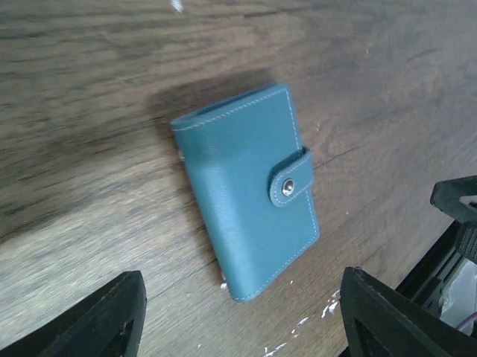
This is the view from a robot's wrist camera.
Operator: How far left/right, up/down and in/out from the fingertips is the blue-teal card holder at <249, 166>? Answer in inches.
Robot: Looks like 0.1 inches right, 0.6 inches up and 2.6 inches forward.
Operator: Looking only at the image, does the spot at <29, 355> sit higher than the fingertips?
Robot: No.
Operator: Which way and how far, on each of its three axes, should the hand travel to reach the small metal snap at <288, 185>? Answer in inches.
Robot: Estimate: 1.0 inches right, 0.0 inches up and 2.9 inches forward.
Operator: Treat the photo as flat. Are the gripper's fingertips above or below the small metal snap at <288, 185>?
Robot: In the photo, the gripper's fingertips are below the small metal snap at <288, 185>.
